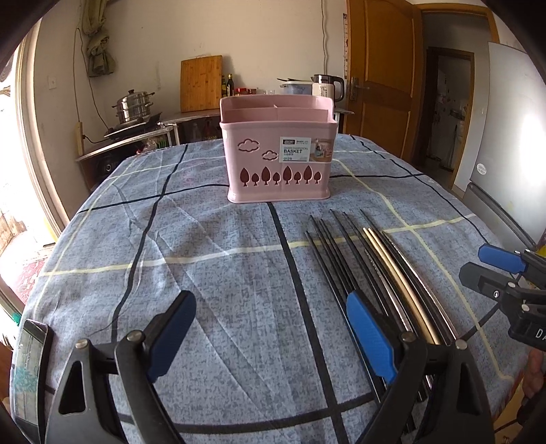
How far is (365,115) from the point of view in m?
1.253

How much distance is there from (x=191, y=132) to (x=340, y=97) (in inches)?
40.76

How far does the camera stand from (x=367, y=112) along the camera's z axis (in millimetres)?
1243

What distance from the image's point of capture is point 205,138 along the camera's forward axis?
4.471 ft

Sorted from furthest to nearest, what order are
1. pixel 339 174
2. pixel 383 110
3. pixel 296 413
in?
pixel 383 110 > pixel 339 174 > pixel 296 413

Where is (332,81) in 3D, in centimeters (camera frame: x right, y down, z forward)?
(38.3, -94.3, 100.2)

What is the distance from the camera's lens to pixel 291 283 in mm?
179

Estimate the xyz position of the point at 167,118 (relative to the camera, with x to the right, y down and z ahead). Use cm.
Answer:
(-65.1, -73.8, 107.3)

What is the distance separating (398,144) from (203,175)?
1795 millimetres

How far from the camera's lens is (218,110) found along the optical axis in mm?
1234

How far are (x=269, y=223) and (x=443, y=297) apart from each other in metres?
0.213

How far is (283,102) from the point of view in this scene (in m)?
0.281

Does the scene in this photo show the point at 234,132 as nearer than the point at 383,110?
Yes

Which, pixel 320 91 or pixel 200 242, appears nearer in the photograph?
pixel 200 242

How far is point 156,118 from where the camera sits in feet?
3.623

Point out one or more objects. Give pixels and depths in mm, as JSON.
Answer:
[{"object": "basket", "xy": [278, 153], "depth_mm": 248}]

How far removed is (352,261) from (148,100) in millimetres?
1510

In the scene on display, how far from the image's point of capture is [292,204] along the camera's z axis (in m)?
0.275
